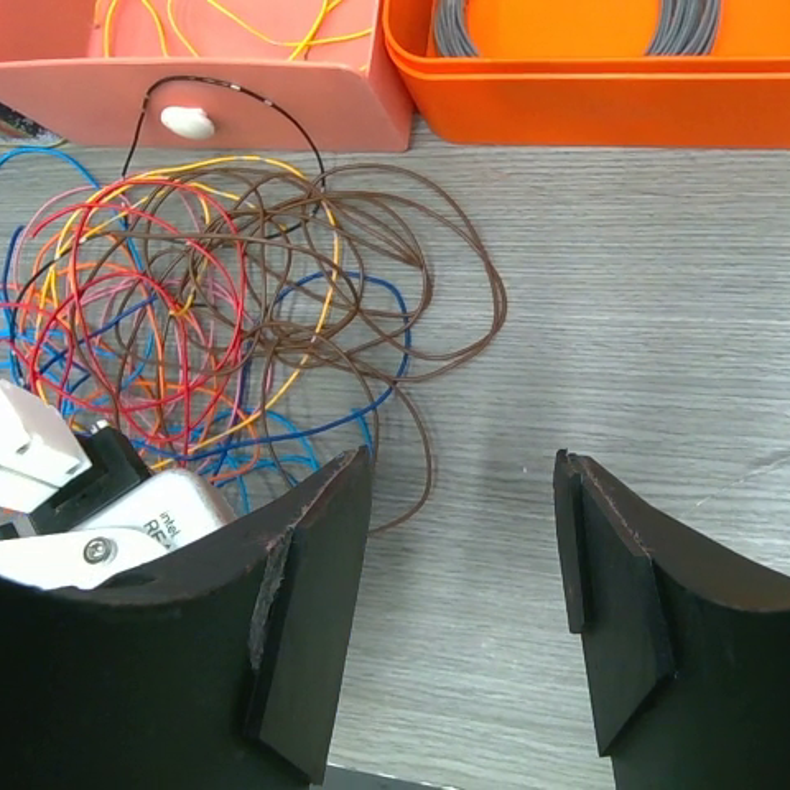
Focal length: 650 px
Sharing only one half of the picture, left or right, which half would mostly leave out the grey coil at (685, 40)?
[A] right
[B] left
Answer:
B
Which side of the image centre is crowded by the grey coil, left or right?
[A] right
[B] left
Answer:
A
